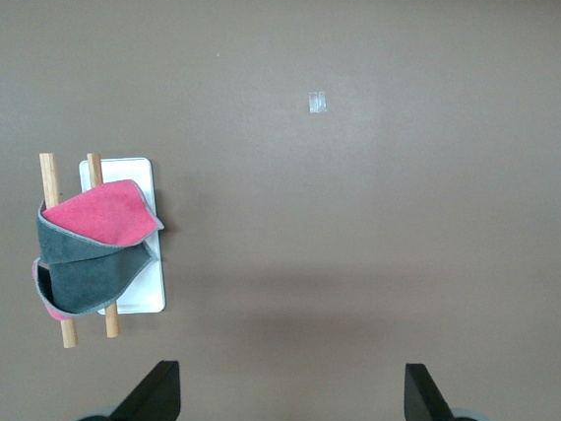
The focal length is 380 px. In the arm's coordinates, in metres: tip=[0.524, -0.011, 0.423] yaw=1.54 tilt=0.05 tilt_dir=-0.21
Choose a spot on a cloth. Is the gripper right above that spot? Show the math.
Cloth: at (93, 236)
Spot straight below the gripper: (314, 227)
Offset right in the picture ≈ -0.271 m
Offset up in the picture ≈ 0.012 m (measured parallel to the ground, though from here the point appears below the landing spot)
Picture right, in the arm's axes = (cos(yaw), sin(yaw)) = (cos(1.54), sin(1.54)) = (0.031, 1.000)
Picture up, in the arm's axes = (-sin(yaw), cos(yaw)) = (-1.000, 0.031)
Move = offset right × picture right + offset up × picture up = -0.271 × (0.031, 1.000) + 0.012 × (-1.000, 0.031) = (-0.020, -0.271) m
Target = tip + move = (0.524, -0.011) + (-0.020, -0.271) = (0.504, -0.282) m
Length of the move = √((-0.020)² + (-0.271)²) = 0.272 m
Lined up (within 0.02 m)? 0.272 ≥ 0.02, so no
